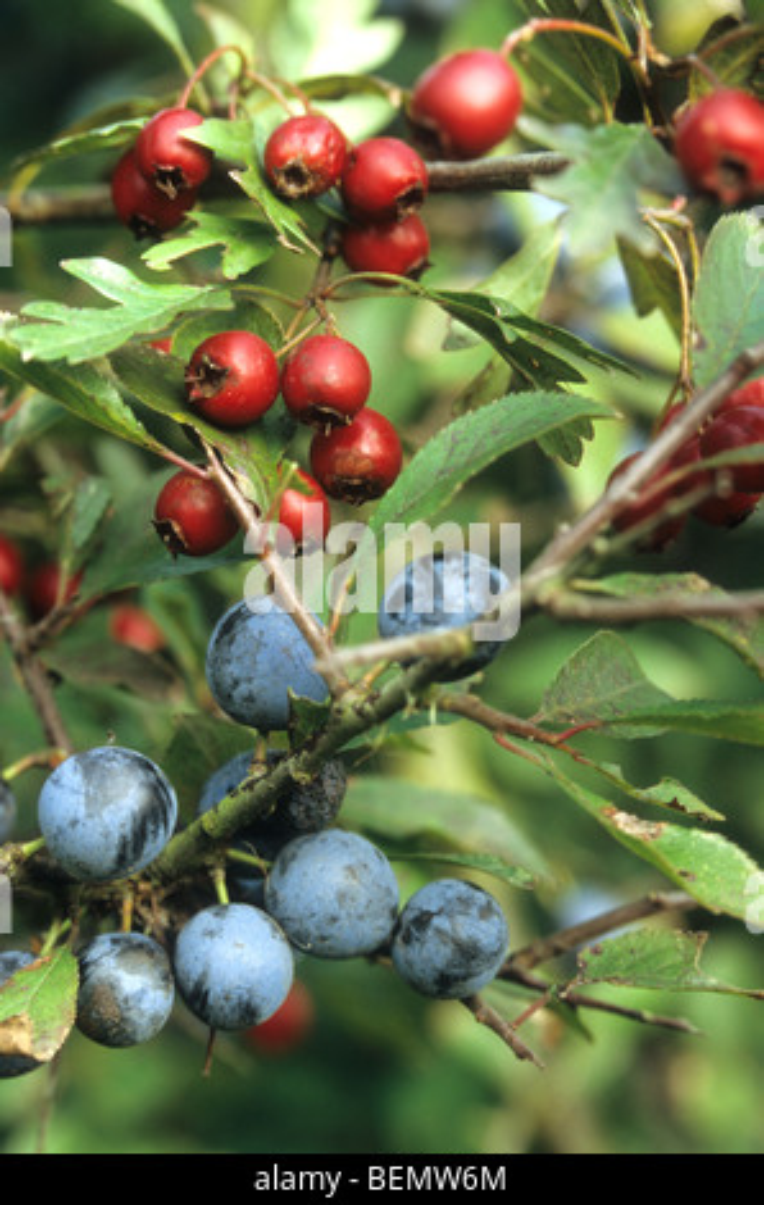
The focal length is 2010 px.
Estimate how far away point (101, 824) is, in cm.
16.8
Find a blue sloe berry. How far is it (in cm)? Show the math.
Position in the image: (106, 814)
Opposite edges: (47, 847), (165, 778)
Size in pixels = sqrt((165 - 47)**2 + (847 - 778)**2) = 137 px
Real size ~ 1.1 cm
Distance from the camera = focal length * real size / size in pixels = 2010 * 1.1 / 137 = 16.1 cm
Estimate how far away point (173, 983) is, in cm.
17.3
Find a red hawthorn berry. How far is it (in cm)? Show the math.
Position in the image: (465, 103)
Opposite edges: (419, 142), (511, 67)
Size in pixels = sqrt((511 - 419)**2 + (142 - 67)**2) = 119 px
Real size ~ 1.1 cm
Distance from the camera = focal length * real size / size in pixels = 2010 * 1.1 / 119 = 18.6 cm
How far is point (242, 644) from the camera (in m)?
0.173
